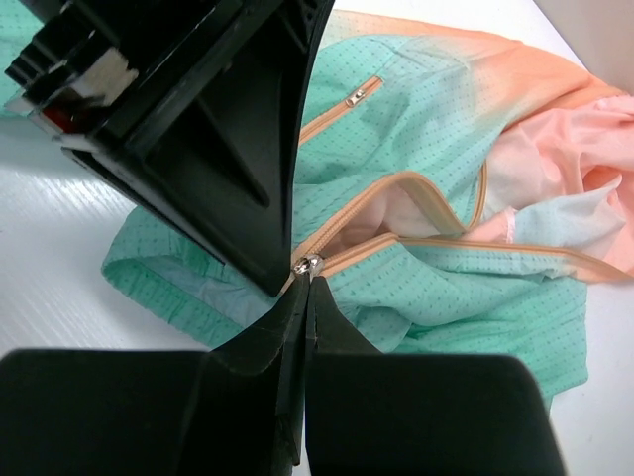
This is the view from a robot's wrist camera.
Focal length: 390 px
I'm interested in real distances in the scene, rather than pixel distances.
[request] distance between the spot at column 246, row 21 and the spot at column 350, row 142?
[reply] 0.223 m.
[request] i need the depth for the spot at column 519, row 300
[reply] 0.340 m.
[request] Which is more close to camera, the spot at column 172, row 84 or the spot at column 437, row 45?
[reply] The spot at column 172, row 84.
[request] How much distance separates the camera from the spot at column 246, row 21?
[reply] 0.100 m.
[request] Estimate the distance from the camera to the spot at column 350, row 142.
[reply] 0.318 m.
[request] Between the spot at column 182, row 324 and the spot at column 172, row 84, what's the distance?
[reply] 0.188 m.
[request] Quick one: depth of the spot at column 182, row 324?
[reply] 0.245 m.
[request] Not the pixel distance, the real one: how far is the spot at column 485, row 284 from the spot at column 437, row 45?
[reply] 0.222 m.
